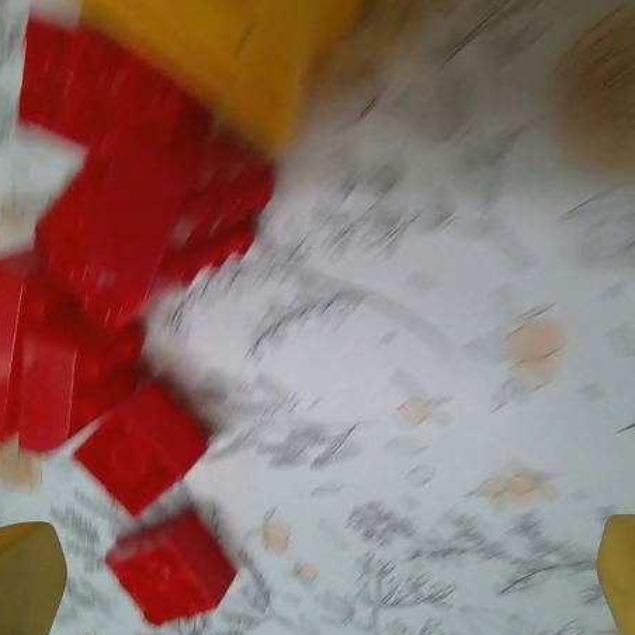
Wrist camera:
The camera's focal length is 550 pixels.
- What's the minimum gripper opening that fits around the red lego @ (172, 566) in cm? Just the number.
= 4.0
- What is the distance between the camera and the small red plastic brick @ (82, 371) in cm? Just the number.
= 16.7
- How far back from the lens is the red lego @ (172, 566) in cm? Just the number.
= 20.0
